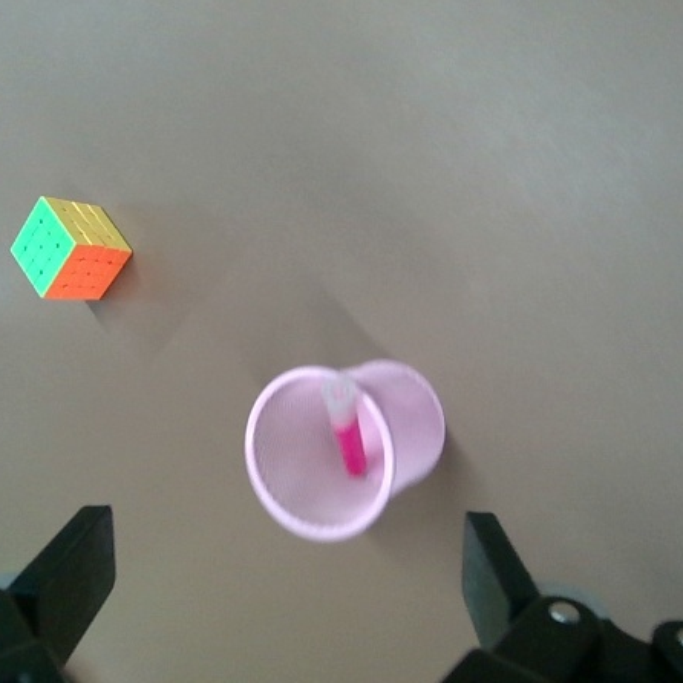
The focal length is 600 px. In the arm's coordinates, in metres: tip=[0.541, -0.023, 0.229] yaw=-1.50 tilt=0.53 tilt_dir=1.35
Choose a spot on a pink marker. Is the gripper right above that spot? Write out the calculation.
Pink marker: at (340, 392)
Going straight down, the gripper lands at: (490, 439)
Error right in the picture ≈ -0.052 m
Error up in the picture ≈ 0.034 m
Picture right, in the arm's axes = (cos(yaw), sin(yaw)) = (cos(-1.50), sin(-1.50)) = (0.071, -0.997)
Picture up, in the arm's axes = (-sin(yaw), cos(yaw)) = (0.997, 0.071)
Move = error right * picture right + error up * picture up = -0.052 * (0.071, -0.997) + 0.034 * (0.997, 0.071) = (0.030, 0.054) m
New position = tip + move = (0.541, -0.023) + (0.030, 0.054) = (0.571, 0.031) m
Distance to move = sqrt(0.030^2 + 0.054^2) = 0.062 m
Lined up (within 0.02 m)? 0.062 >= 0.02, so no
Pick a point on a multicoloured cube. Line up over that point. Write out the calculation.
Multicoloured cube: at (71, 253)
Going straight down, the gripper lands at: (490, 439)
Error right in the picture ≈ -0.301 m
Error up in the picture ≈ 0.135 m
Picture right, in the arm's axes = (cos(yaw), sin(yaw)) = (cos(-1.50), sin(-1.50)) = (0.071, -0.997)
Picture up, in the arm's axes = (-sin(yaw), cos(yaw)) = (0.997, 0.071)
Move = error right * picture right + error up * picture up = -0.301 * (0.071, -0.997) + 0.135 * (0.997, 0.071) = (0.113, 0.310) m
New position = tip + move = (0.541, -0.023) + (0.113, 0.310) = (0.654, 0.287) m
Distance to move = sqrt(0.113^2 + 0.310^2) = 0.330 m
Already lined up (within 0.02 m)? 0.330 >= 0.02, so no
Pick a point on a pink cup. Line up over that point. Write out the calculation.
Pink cup: at (307, 490)
Going straight down, the gripper lands at: (490, 439)
Error right in the picture ≈ -0.093 m
Error up in the picture ≈ -0.027 m
Picture right, in the arm's axes = (cos(yaw), sin(yaw)) = (cos(-1.50), sin(-1.50)) = (0.071, -0.997)
Picture up, in the arm's axes = (-sin(yaw), cos(yaw)) = (0.997, 0.071)
Move = error right * picture right + error up * picture up = -0.093 * (0.071, -0.997) + (-0.027) * (0.997, 0.071) = (-0.034, 0.091) m
New position = tip + move = (0.541, -0.023) + (-0.034, 0.091) = (0.507, 0.068) m
Distance to move = sqrt((-0.034)^2 + 0.091^2) = 0.097 m
Already lined up (within 0.02 m)? 0.097 >= 0.02, so no
